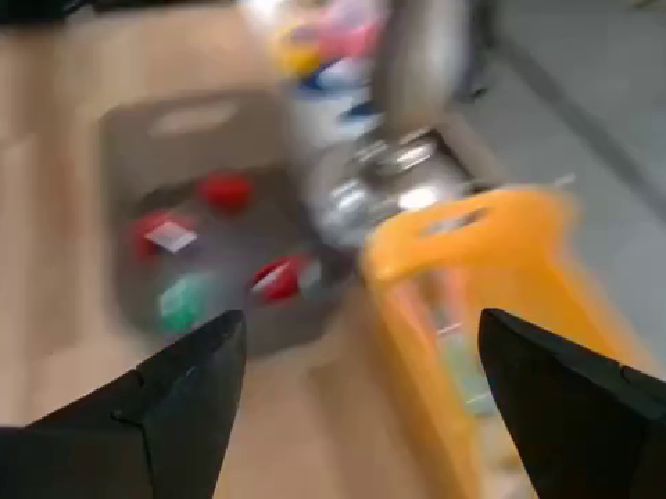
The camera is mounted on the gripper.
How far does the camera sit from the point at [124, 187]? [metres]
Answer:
Close to 0.372 m.
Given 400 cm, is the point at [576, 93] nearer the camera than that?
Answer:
yes
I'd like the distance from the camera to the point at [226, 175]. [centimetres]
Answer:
It's 39.9 cm away.
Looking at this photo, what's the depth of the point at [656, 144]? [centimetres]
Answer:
I'd say 179.7 cm.
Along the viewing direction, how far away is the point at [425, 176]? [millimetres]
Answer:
Approximately 354 mm.
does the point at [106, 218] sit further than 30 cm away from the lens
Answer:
yes
